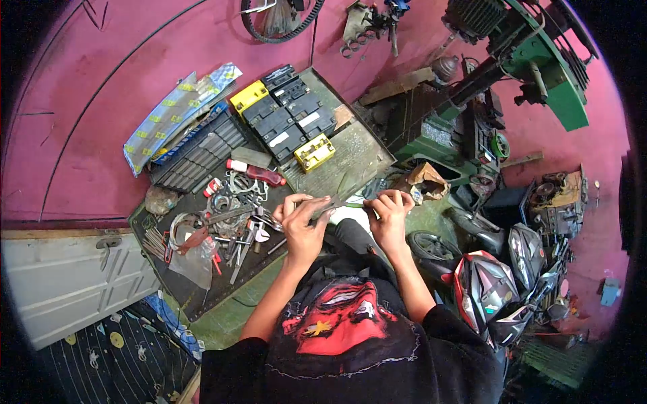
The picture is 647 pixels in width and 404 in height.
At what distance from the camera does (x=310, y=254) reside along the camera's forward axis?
0.377 meters

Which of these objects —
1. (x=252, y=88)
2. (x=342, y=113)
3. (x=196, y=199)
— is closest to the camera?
(x=252, y=88)

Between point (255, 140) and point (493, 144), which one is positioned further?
point (493, 144)

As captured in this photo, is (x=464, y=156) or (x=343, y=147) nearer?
(x=343, y=147)

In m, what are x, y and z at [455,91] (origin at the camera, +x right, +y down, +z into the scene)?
(0.741, -0.604, 0.819)

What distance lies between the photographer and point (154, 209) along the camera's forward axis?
57.9 centimetres

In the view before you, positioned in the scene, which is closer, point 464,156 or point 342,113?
point 342,113

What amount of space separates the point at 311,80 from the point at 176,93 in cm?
51.4

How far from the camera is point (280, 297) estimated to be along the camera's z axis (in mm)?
379

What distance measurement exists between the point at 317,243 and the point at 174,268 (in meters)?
0.610

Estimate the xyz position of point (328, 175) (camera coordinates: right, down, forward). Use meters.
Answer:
(0.036, -0.093, 0.694)

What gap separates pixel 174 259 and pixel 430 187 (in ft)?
4.669

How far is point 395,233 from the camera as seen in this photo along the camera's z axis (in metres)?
0.395

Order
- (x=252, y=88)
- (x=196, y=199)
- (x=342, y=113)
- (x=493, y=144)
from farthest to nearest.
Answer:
(x=493, y=144) → (x=342, y=113) → (x=196, y=199) → (x=252, y=88)

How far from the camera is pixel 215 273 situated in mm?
618

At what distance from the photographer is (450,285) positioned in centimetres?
97.3

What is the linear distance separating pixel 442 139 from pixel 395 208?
844 millimetres

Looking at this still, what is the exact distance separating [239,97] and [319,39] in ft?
1.122

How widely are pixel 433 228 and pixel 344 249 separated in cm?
115.6

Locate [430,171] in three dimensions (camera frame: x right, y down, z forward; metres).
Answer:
(0.632, -0.176, 1.038)

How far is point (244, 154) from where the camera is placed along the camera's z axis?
0.640m

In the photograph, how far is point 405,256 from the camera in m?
0.400

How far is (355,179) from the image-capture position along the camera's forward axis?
27.48 inches
